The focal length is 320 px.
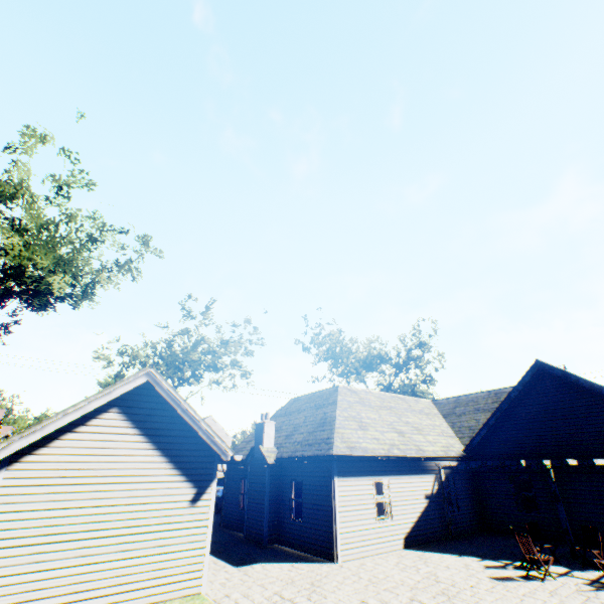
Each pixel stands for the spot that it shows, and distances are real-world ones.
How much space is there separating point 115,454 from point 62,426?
149cm

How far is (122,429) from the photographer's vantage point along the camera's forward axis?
897 centimetres

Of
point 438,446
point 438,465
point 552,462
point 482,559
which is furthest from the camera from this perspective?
point 438,446

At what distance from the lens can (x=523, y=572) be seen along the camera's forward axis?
9.88 m

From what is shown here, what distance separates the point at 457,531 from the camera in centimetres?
1512

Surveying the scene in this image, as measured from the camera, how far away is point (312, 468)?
1347 cm

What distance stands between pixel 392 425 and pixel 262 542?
852 cm

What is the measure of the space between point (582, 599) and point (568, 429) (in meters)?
8.83

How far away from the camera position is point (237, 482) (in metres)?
18.3

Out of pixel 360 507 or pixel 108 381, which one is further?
pixel 108 381

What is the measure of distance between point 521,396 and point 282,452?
500 inches

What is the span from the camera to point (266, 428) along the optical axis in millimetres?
16378

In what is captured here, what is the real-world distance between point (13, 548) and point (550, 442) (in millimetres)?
19912

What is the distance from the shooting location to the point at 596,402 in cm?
1414

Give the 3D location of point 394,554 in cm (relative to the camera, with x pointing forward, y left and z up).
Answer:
(1214, -356, -976)

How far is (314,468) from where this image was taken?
13.4 m

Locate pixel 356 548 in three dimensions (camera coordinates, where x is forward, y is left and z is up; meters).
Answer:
(11.73, -2.05, -9.19)

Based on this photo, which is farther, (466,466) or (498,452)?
(498,452)

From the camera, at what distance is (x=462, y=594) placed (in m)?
8.24

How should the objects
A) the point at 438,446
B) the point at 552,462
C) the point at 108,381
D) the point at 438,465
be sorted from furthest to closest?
1. the point at 108,381
2. the point at 438,446
3. the point at 438,465
4. the point at 552,462

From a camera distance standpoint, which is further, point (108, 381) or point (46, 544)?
point (108, 381)

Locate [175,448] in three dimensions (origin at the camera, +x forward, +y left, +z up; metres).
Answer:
(9.56, 3.75, -4.41)

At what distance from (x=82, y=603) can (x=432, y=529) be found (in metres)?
13.4
